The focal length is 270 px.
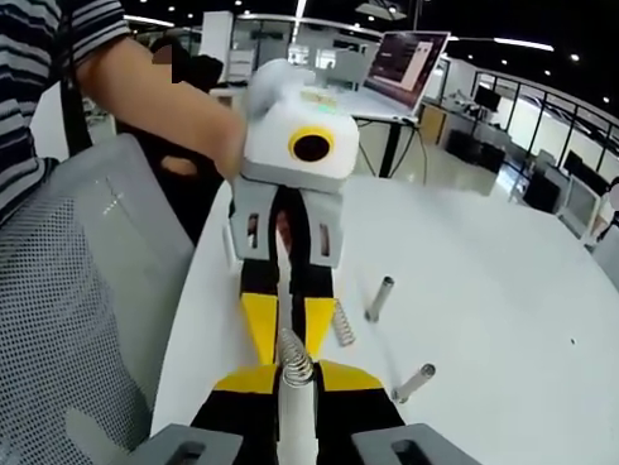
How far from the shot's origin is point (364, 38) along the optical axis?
4134mm

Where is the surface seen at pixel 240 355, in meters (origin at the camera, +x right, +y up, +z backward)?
(-0.061, -0.111, -0.218)

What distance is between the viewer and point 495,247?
17.77 inches

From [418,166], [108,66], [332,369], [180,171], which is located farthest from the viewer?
[418,166]

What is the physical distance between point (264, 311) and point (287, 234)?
0.087 meters

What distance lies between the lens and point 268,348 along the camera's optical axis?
140mm

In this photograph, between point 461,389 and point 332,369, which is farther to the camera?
point 461,389

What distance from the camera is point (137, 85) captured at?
20.4cm

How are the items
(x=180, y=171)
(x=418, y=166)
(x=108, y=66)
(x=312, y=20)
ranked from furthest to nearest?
1. (x=312, y=20)
2. (x=418, y=166)
3. (x=180, y=171)
4. (x=108, y=66)

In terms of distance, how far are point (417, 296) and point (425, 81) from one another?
49.5 centimetres

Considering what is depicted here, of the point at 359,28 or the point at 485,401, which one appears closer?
the point at 485,401

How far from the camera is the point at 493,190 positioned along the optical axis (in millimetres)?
3227

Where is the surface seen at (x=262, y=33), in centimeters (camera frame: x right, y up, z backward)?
(-79.0, 375.1, -394.3)

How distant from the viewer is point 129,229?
227mm

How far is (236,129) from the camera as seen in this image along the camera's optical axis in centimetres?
22.6

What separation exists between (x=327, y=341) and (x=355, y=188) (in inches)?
14.49

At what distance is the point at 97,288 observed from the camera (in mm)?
177

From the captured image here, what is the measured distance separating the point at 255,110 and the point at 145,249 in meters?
0.189

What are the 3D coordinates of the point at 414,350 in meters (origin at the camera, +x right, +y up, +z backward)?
(0.112, -0.121, -0.245)

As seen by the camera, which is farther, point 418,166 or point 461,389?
point 418,166

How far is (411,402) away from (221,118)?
0.317 meters

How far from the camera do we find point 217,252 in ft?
1.079

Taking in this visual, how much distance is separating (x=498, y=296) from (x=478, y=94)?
496.0cm
